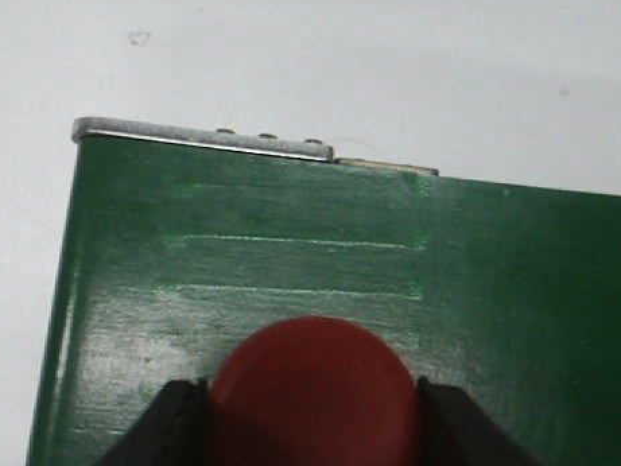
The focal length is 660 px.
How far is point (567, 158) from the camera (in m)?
0.28
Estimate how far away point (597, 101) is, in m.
0.29
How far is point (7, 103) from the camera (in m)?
0.28
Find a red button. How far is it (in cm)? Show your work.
Location: (313, 423)
Opposite edges: (208, 434), (419, 434)
Span in pixels = 419 − 208 = 211 px
Real span ≈ 3.7 cm
Depth = focal length × real span / span in pixels = 660 × 3.7 / 211 = 11.6 cm
